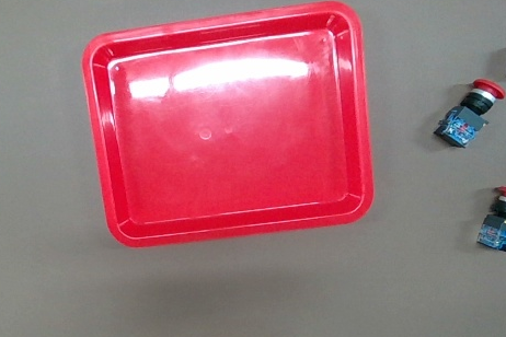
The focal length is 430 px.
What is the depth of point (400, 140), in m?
0.533
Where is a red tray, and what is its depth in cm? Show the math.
Location: (231, 125)
Edge pixels: (94, 140), (366, 109)
Size in pixels = √((366 − 94)² + (140 − 109)²) = 274 px
True size ≈ 32.8 cm
Depth = focal length × true size / size in pixels = 430 × 32.8 / 274 = 51.5 cm
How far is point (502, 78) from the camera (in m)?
0.518
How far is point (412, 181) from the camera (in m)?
0.539
